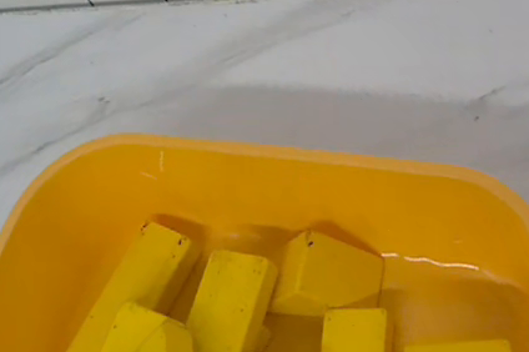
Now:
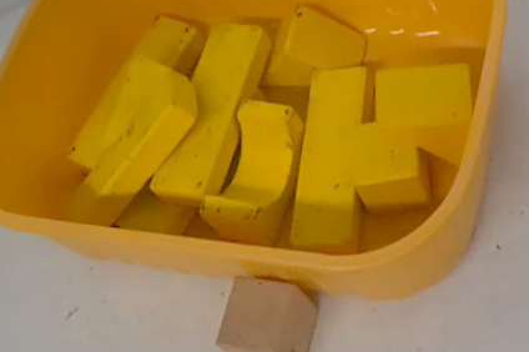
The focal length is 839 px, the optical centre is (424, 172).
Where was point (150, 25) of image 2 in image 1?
[138, 233]
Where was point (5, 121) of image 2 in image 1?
out of view
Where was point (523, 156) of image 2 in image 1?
out of view
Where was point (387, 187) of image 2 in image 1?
out of view
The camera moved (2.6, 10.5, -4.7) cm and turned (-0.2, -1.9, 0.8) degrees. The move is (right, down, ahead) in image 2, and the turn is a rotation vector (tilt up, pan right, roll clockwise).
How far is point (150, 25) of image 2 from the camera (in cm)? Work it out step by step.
Match in image 1: (138, 233)
Lens distortion: small, but non-square pixels can throw off triangulation
Estimated depth ≈ 47.6 cm
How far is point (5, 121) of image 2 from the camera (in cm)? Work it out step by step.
Match in image 1: out of view, so can't triangulate
Estimated depth ≈ 40.8 cm
